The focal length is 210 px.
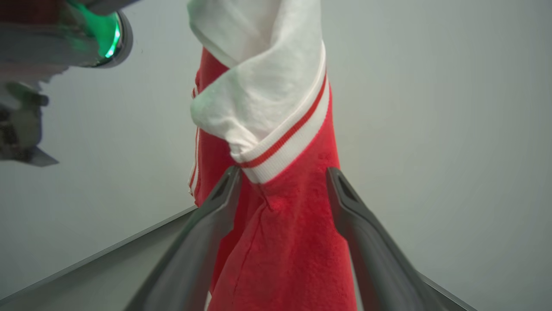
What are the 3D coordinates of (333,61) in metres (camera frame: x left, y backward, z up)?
(-0.146, -0.534, 0.238)

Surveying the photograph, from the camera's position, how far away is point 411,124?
0.47 meters

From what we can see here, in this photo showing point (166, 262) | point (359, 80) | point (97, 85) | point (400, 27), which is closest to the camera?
point (166, 262)

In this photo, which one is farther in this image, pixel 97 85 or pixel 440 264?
pixel 440 264

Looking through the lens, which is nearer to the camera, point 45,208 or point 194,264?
point 194,264

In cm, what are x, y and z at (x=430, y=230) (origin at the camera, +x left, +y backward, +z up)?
(-37.7, -50.6, -18.3)

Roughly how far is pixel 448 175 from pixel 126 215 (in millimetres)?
755

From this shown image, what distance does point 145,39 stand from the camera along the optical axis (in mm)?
378

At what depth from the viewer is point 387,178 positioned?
0.54 meters

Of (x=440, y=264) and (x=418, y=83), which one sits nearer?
(x=418, y=83)

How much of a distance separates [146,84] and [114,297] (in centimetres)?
49.1

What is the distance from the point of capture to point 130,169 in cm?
47.0

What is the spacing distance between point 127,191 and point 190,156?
0.17 metres

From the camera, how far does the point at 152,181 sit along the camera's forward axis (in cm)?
52.5

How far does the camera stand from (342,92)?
1.791 ft

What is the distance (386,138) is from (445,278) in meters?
0.39

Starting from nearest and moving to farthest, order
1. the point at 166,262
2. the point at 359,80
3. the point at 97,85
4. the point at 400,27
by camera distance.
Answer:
the point at 166,262 < the point at 97,85 < the point at 400,27 < the point at 359,80

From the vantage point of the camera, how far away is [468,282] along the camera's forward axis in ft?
1.57

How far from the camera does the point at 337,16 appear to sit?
0.49 metres

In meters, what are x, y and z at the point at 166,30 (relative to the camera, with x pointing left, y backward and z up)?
(0.211, -0.396, 0.240)

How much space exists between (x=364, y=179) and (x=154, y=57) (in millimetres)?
574

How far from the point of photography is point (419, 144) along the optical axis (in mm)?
467

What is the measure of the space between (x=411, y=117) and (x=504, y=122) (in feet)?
0.50
